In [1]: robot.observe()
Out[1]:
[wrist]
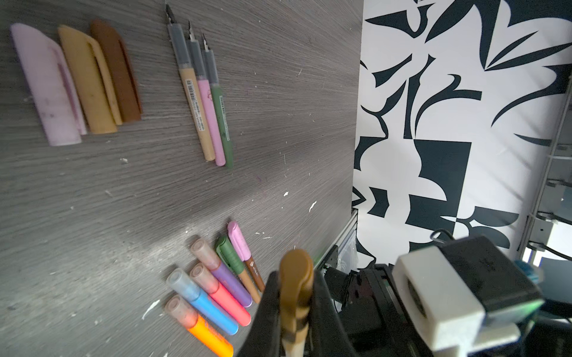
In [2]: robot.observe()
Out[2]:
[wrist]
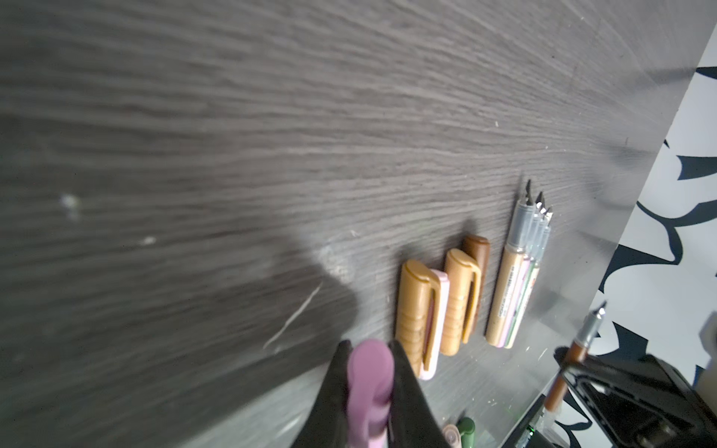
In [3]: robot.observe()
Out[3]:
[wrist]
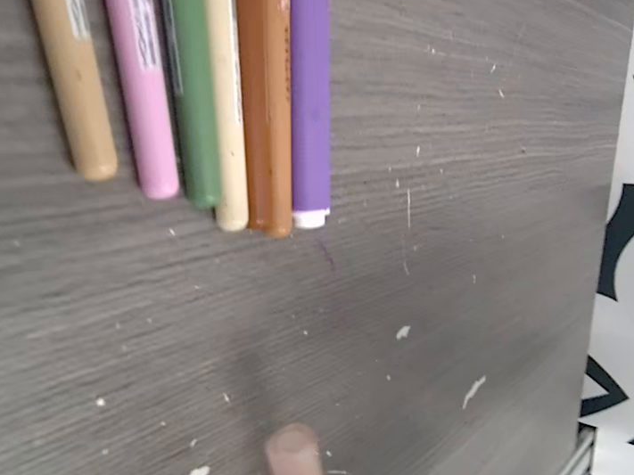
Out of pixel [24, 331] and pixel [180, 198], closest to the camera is pixel [24, 331].
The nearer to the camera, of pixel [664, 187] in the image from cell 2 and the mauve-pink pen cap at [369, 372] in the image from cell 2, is the mauve-pink pen cap at [369, 372] in the image from cell 2.
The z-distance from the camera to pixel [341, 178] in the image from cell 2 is 7.6 centimeters.
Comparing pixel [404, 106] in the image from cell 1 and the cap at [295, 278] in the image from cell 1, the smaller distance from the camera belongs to the cap at [295, 278] in the image from cell 1.
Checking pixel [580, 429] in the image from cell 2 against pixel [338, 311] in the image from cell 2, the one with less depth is pixel [338, 311] in the image from cell 2.
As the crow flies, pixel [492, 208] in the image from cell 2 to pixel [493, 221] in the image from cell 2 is 1.0 centimeters.
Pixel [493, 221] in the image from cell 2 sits 14.5 centimeters from the camera.
